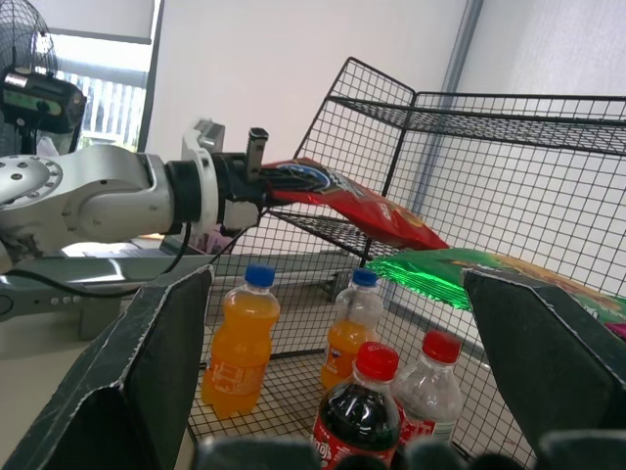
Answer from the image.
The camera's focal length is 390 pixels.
The surface at 466,69 and the surface at 331,175 are seventy-three centimetres apart.
From the look of it, the surface at 361,290 is forty-four centimetres from the camera.
The depth of the surface at 331,175 is thirty-two centimetres.
Looking through the camera, the surface at 147,198 is about twenty-six centimetres away.
